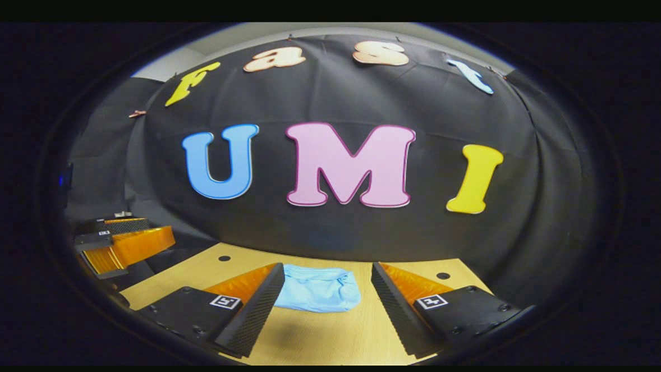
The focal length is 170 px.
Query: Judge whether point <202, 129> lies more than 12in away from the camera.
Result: Yes.
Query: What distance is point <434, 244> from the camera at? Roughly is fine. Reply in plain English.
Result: Looking through the camera, point <434, 244> is about 55cm away.
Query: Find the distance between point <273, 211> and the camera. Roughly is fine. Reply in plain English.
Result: Relative to the camera, point <273, 211> sits at a depth of 55cm.
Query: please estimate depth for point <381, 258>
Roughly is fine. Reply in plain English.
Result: Measured from the camera, point <381, 258> is 60cm away.
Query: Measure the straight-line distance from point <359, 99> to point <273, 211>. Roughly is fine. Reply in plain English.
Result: The actual distance between point <359, 99> and point <273, 211> is close to 49cm.
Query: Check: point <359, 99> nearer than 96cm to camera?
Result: Yes.
